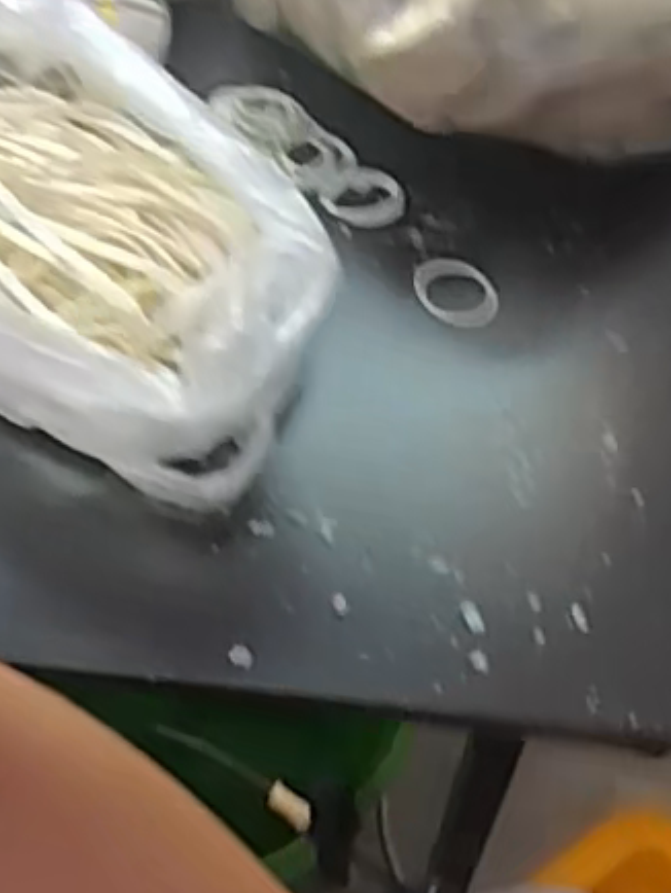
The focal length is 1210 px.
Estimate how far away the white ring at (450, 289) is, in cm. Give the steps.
Edges: (413, 293), (497, 293)
Real size ≈ 4.6 cm
Size in the image = 497 - 413 = 84 px
Distance = focal length * real size / size in the image = 1210 * 4.6 / 84 = 66.3 cm
